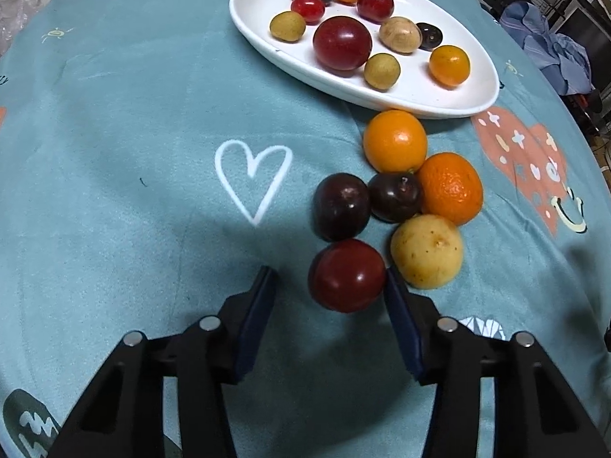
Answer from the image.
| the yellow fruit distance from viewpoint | 119 millimetres. |
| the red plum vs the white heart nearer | The red plum. |
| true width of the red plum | 33 millimetres. |
